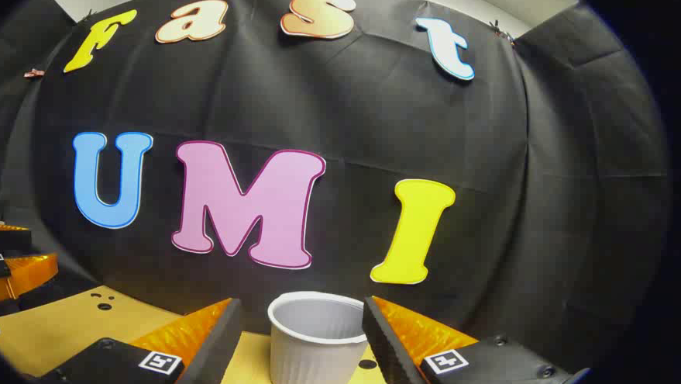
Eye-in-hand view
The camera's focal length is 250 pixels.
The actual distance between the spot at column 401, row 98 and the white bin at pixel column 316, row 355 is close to 653 mm.
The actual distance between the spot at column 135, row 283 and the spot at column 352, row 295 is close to 649 mm.
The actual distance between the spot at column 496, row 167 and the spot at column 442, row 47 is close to 433 mm.
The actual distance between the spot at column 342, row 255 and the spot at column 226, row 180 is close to 340 mm.
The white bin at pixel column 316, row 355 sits 334 mm from the camera.
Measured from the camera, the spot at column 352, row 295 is 594 mm away.
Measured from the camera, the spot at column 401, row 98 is 570 mm away.
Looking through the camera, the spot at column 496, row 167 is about 634 mm away.
